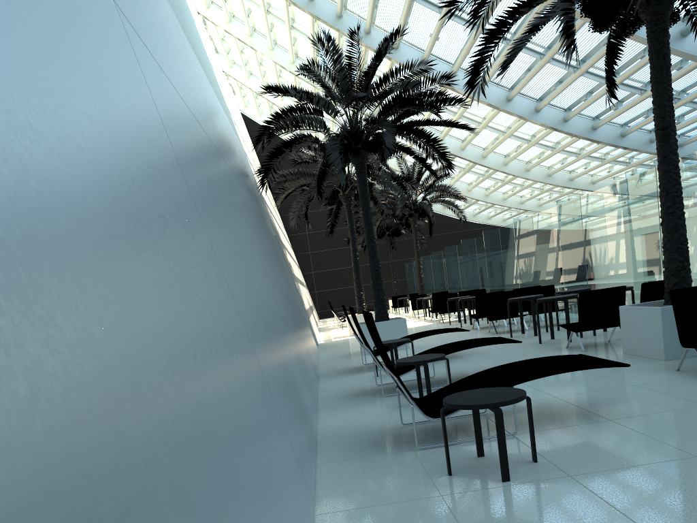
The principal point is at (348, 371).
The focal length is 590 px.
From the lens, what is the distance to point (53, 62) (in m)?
1.83

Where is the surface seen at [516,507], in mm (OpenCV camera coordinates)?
(952, 767, 3354)

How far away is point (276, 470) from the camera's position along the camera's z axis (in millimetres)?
2956

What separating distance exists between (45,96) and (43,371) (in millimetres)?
999

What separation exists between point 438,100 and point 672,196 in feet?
21.4

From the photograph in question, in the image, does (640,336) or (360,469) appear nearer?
(360,469)

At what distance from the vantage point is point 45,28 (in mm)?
1890

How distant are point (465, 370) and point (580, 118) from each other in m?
13.9

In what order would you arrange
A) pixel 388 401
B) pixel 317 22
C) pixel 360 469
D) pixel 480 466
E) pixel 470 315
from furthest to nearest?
1. pixel 317 22
2. pixel 470 315
3. pixel 388 401
4. pixel 360 469
5. pixel 480 466

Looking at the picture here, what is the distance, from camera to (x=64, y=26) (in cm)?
213

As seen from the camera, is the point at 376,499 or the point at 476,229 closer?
the point at 376,499

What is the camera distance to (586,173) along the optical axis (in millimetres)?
23421

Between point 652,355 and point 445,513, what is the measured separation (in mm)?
5197

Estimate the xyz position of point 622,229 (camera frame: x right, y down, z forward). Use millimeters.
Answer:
(5058, -2636, 10956)

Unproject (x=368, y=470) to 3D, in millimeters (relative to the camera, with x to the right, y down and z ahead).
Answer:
(151, 737, 4457)

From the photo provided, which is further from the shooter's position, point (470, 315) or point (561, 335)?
point (470, 315)

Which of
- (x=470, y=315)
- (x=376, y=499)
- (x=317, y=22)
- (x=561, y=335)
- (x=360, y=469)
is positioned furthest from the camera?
(x=317, y=22)

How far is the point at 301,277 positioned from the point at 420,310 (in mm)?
6748

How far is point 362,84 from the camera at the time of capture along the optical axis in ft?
39.4

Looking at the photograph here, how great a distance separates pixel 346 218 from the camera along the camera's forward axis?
3697 centimetres

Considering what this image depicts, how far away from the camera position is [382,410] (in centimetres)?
655

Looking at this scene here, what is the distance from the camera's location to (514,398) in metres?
3.80

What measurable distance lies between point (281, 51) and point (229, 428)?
25.1 m
